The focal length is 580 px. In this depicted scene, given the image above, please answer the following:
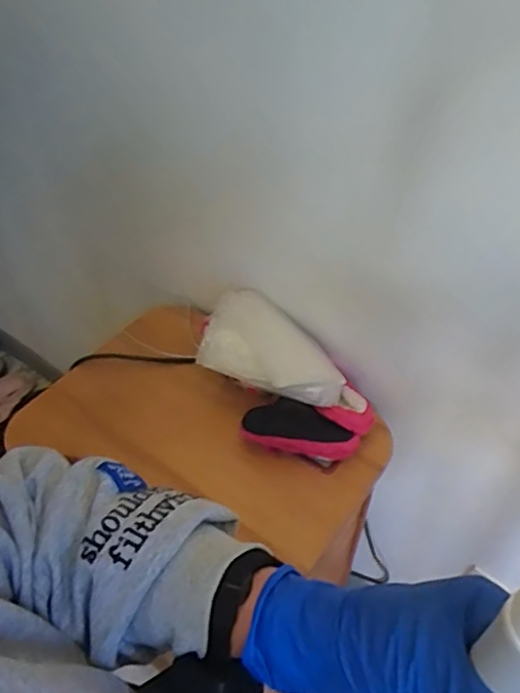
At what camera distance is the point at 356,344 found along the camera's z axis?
2.830 ft

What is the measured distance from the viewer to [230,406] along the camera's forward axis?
31.91 inches

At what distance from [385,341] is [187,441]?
1.055 feet

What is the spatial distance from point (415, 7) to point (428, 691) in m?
0.521

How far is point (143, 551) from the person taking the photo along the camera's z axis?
305 mm

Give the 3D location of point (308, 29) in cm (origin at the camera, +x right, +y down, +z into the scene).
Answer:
(3.8, -25.1, 46.1)

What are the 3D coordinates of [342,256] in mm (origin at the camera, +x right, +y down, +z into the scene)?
(109, -118, 766)

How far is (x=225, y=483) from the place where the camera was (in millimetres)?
831

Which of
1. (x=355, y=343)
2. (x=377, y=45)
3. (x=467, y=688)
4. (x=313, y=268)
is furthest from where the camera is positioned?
(x=355, y=343)

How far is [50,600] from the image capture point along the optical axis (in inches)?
12.28

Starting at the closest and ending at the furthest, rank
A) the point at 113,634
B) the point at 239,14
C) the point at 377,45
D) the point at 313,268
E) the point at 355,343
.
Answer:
the point at 113,634 → the point at 239,14 → the point at 377,45 → the point at 313,268 → the point at 355,343

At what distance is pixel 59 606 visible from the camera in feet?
1.020

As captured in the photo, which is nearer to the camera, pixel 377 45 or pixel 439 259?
pixel 377 45

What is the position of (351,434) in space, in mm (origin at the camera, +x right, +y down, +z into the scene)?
(127, 122, 802)

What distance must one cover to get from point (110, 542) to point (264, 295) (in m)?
0.541

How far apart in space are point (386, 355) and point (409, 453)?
15.8 centimetres

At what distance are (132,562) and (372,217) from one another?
546 mm

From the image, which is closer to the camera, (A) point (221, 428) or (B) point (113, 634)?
(B) point (113, 634)

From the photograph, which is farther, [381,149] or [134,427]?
[134,427]

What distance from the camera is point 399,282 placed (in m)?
0.804

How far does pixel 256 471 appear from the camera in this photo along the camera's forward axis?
32.52 inches

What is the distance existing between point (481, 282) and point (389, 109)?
0.985 ft

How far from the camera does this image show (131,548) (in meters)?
0.307
